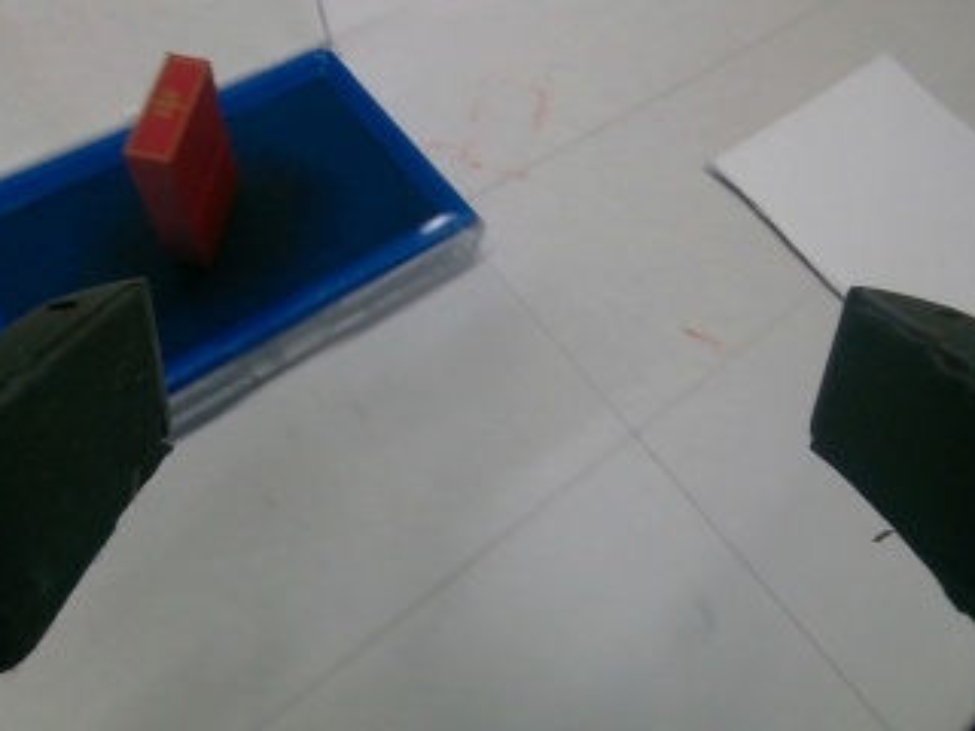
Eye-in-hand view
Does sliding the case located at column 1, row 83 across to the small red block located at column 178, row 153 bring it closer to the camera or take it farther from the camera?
closer
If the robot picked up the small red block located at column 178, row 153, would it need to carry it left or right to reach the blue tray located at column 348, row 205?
right
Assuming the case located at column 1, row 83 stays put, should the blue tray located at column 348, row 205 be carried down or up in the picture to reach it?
up
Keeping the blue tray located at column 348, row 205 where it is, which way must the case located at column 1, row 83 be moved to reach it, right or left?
right
